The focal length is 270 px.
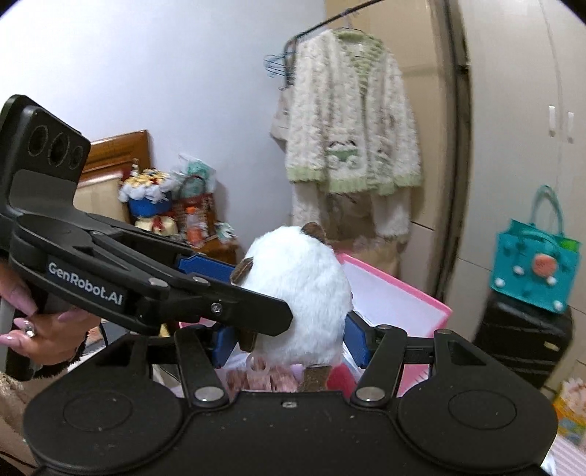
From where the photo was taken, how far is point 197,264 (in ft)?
0.579

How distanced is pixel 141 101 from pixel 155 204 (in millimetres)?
542

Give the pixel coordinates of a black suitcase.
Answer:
(519, 340)

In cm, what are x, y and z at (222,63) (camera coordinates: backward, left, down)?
(-112.6, 34.3, -99.5)

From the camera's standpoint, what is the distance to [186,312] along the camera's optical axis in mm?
103

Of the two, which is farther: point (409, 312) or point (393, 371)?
point (409, 312)

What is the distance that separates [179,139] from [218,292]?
1.343 metres

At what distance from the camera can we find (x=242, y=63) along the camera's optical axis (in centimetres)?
117.3

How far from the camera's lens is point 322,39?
73.8 centimetres

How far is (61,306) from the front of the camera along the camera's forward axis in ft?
0.387

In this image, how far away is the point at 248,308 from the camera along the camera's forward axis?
122mm

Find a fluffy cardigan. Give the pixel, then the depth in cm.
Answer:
[351, 121], 86.8 cm

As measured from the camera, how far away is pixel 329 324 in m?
0.137

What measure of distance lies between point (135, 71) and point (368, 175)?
1203 millimetres

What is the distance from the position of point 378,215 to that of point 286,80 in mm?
895

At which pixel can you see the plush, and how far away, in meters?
(300, 293), 0.137 meters

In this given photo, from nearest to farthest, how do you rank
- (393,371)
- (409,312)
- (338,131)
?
(393,371) < (409,312) < (338,131)

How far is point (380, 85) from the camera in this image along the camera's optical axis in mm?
872

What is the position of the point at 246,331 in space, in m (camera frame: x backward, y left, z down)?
(-0.136, 0.022, 0.040)

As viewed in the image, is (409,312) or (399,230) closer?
(409,312)
